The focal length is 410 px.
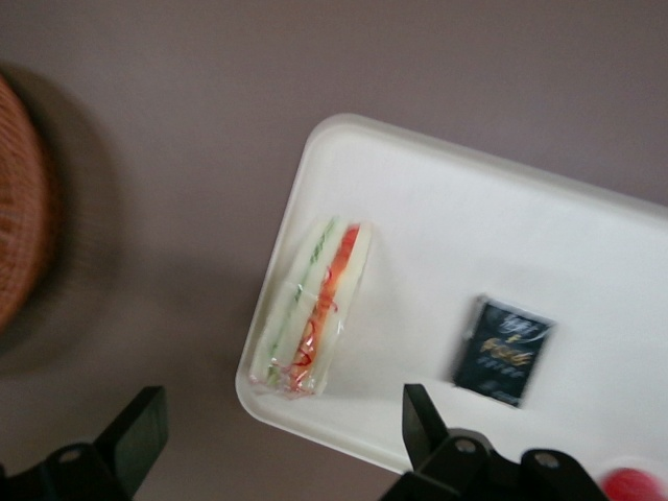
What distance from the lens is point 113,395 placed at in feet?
1.23

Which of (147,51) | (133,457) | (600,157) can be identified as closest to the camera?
(133,457)

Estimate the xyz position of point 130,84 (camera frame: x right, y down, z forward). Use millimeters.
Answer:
(-181, -151, 353)

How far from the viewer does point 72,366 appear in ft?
1.24

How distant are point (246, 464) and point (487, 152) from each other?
0.34 meters

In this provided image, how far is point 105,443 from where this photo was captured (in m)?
0.11

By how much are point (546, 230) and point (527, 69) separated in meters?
0.13

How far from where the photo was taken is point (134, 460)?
122mm

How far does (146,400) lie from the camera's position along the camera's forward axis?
0.434ft

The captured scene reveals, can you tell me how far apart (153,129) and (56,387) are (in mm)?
259

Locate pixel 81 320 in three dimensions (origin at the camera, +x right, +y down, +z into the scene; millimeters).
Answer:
(-236, 60, 373)

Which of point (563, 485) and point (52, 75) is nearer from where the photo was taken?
point (563, 485)

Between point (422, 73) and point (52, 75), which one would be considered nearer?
point (422, 73)

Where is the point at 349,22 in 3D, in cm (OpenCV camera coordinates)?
(1.0, -19.0, 32.7)

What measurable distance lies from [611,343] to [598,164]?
142 millimetres

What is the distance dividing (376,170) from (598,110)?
17.5cm

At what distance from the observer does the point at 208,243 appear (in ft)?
1.16

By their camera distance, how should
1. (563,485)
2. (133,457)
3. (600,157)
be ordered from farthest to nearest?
(600,157) → (133,457) → (563,485)

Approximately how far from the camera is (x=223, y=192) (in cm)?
35.0

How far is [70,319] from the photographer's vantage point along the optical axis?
1.228ft

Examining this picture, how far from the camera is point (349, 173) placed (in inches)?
13.15

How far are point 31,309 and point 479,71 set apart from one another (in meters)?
0.45

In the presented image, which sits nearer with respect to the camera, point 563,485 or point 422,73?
point 563,485
